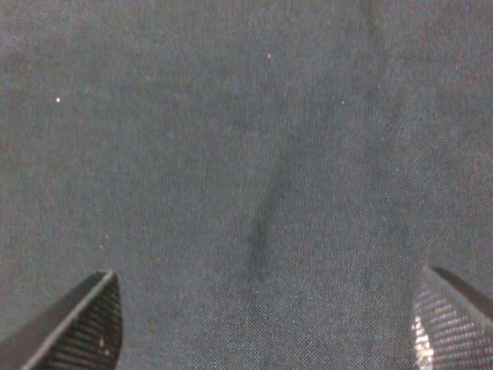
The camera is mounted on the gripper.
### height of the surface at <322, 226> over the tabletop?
The surface at <322, 226> is 0.000 m above the tabletop.

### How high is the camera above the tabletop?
The lens's height over the tabletop is 0.339 m.

